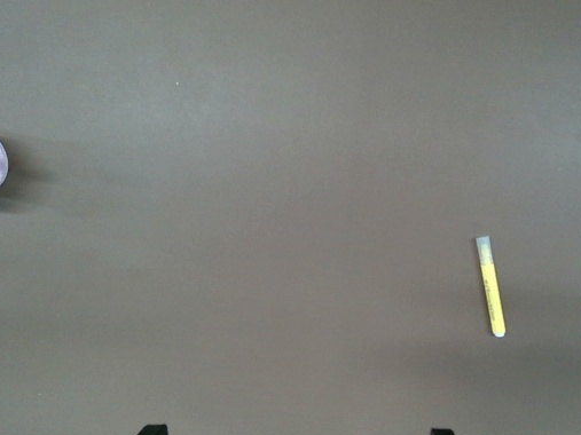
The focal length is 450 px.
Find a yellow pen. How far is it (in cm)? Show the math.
Location: (484, 240)
Edge pixels: (482, 236), (500, 336)
Apparent span = √((500 - 482)² + (336 - 236)²) = 102 px
Actual span ≈ 13.3 cm
Distance from the camera = focal length × actual span / apparent span = 450 × 13.3 / 102 = 58.7 cm
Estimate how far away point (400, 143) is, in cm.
52.8
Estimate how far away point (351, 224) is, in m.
0.552
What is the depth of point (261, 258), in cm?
56.7
